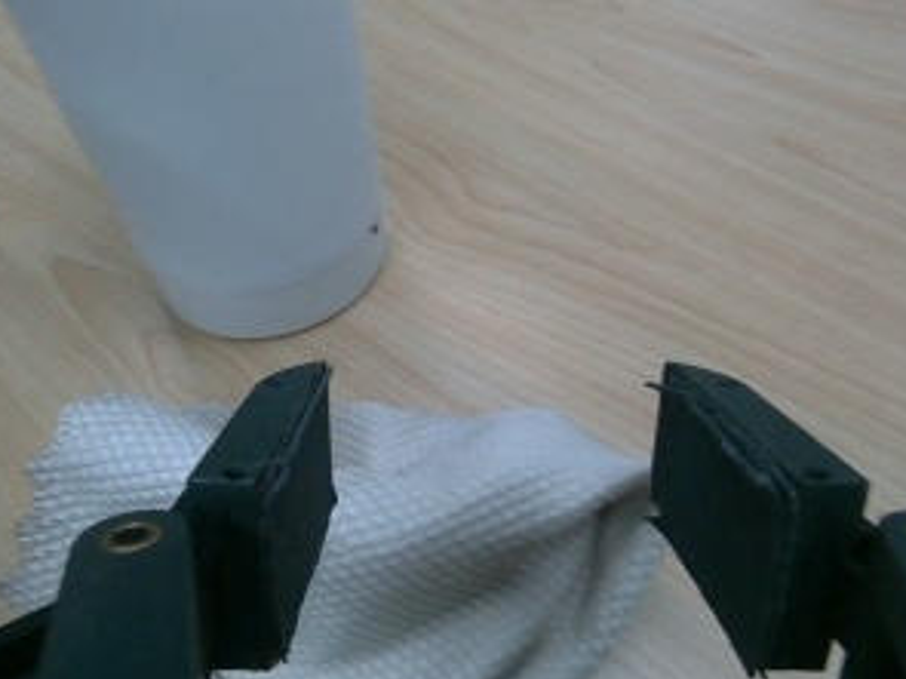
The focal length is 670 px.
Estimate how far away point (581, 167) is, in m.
0.264
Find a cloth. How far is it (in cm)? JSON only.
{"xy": [489, 554], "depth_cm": 11.8}
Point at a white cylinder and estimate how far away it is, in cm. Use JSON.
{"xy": [210, 87], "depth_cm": 15.3}
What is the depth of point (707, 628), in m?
0.162
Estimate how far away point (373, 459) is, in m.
0.183
